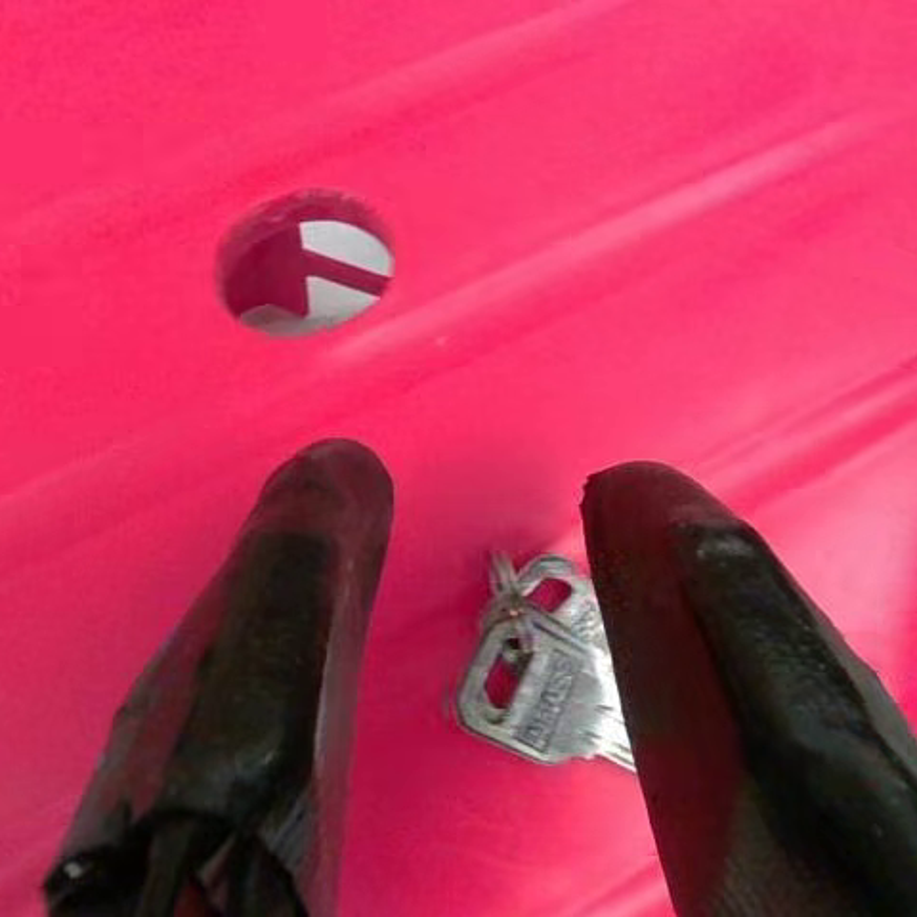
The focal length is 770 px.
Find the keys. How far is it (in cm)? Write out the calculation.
Pixel: (543, 675)
Opposite edges: (545, 554), (545, 763)
Span in the image = 763 - 554 = 209 px
Real span ≈ 2.9 cm
Depth = focal length × real span / span in the image = 770 × 2.9 / 209 = 10.7 cm
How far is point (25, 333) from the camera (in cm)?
12.6
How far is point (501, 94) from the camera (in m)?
0.137
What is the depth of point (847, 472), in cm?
12.8
